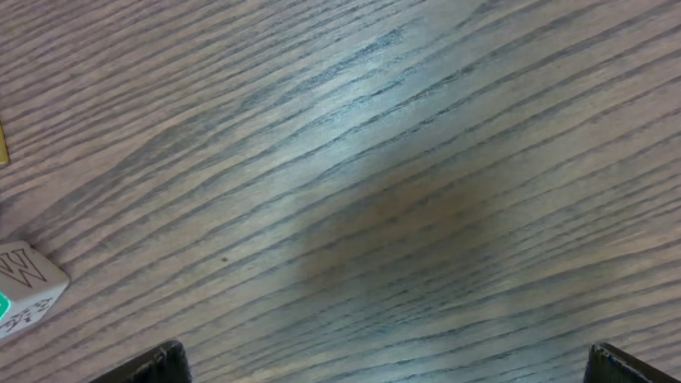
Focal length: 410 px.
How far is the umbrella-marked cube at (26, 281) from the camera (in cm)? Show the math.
Real size ≈ 3.8 cm
Opposite edges: (26, 243), (26, 325)
Size in the image = 325 - 243 = 82 px
Distance = focal length × real size / size in the image = 410 × 3.8 / 82 = 19.0 cm
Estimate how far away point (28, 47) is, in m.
0.18
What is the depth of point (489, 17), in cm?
16.9
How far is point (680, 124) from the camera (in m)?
0.17
